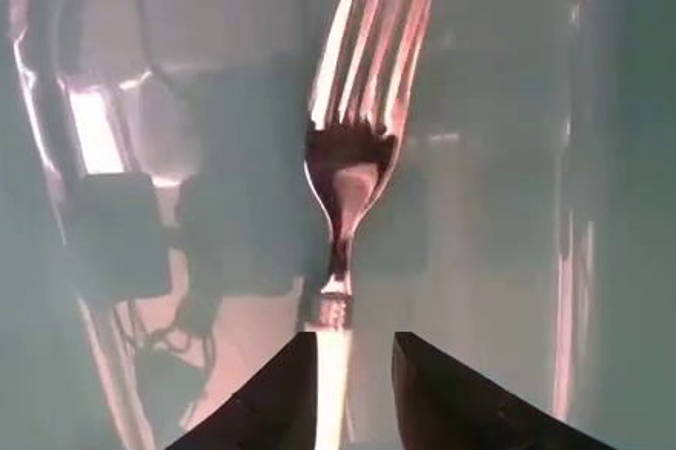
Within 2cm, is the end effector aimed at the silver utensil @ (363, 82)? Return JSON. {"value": false}
